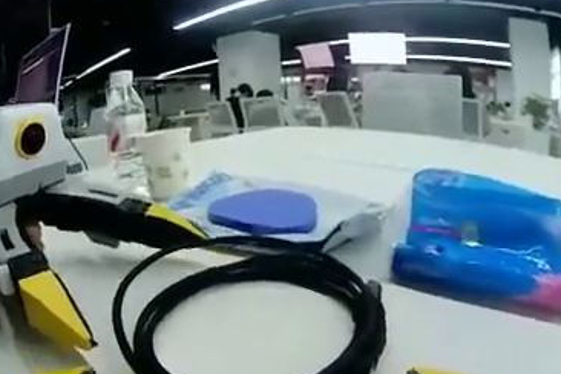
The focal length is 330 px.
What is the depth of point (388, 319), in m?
0.157
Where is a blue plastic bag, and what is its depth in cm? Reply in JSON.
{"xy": [485, 256], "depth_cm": 15.8}
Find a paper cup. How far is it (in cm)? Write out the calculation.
Location: (170, 170)
Endpoints: (145, 167), (192, 162)
Size in the image = sqrt((192 - 145)^2 + (167 - 162)^2) = 47 px
Real size ≈ 5.9 cm
Depth = focal length * real size / size in the image = 330 * 5.9 / 47 = 41.4 cm
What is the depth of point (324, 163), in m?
0.533
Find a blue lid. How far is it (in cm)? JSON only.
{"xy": [262, 212], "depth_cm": 28.4}
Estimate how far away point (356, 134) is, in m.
0.947
